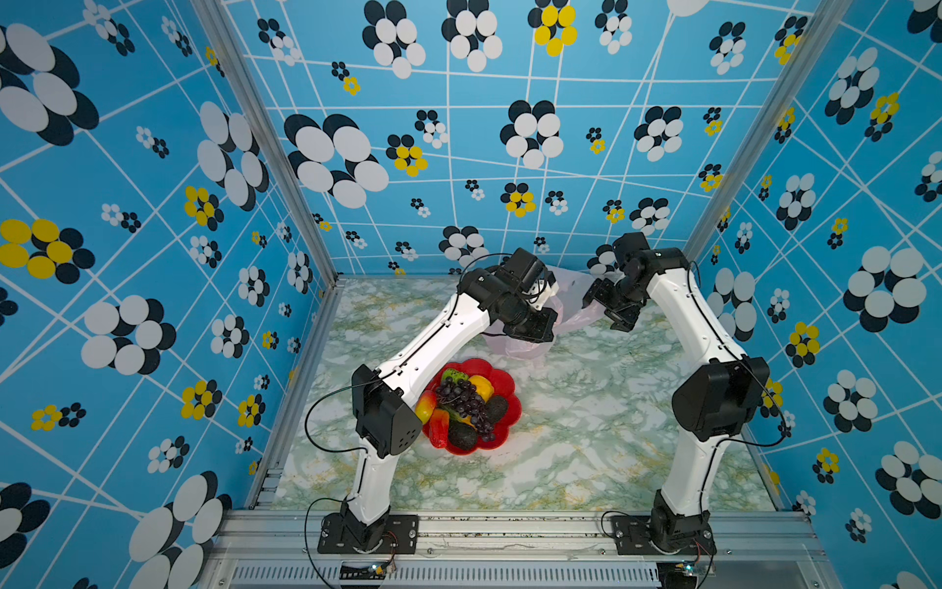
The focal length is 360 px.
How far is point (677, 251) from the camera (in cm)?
63.6
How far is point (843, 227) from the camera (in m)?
0.70
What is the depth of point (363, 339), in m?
1.07
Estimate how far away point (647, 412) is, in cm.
92.7
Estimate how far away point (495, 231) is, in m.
1.15
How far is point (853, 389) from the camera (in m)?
0.68
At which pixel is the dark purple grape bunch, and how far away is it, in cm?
(460, 394), 84.8 cm
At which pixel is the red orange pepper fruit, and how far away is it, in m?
(439, 419), 0.842 m
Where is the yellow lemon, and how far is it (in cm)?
(484, 388), 89.8 cm
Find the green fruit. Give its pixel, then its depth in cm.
(456, 375), 91.5 cm
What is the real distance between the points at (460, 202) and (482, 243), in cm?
16.7
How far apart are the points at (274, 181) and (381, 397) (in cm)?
72.5
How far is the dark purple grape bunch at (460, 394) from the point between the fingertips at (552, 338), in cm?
25.4
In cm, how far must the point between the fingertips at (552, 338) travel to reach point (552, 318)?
10.2
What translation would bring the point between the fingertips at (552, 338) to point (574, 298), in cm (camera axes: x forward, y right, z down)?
3.4, 5.7, -8.6
